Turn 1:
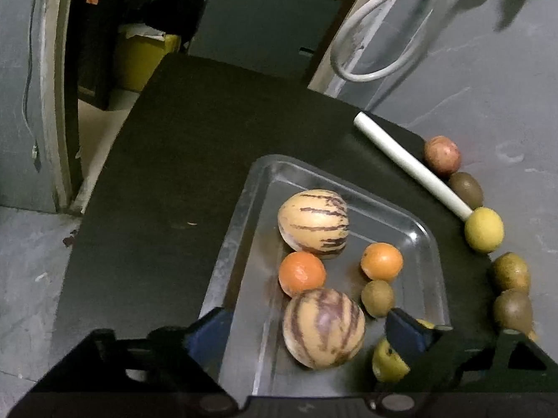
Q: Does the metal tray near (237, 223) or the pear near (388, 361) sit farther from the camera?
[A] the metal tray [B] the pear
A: [A]
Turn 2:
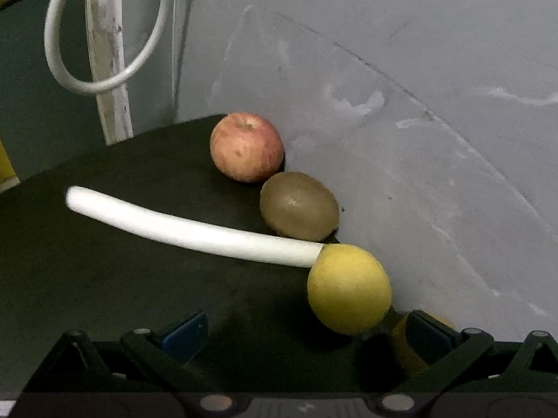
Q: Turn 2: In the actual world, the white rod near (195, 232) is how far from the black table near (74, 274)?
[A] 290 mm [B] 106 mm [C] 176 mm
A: [B]
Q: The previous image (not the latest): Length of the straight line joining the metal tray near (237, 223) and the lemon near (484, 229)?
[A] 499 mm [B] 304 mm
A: [B]
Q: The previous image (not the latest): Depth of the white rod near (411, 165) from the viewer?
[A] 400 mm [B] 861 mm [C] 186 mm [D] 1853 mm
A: [A]
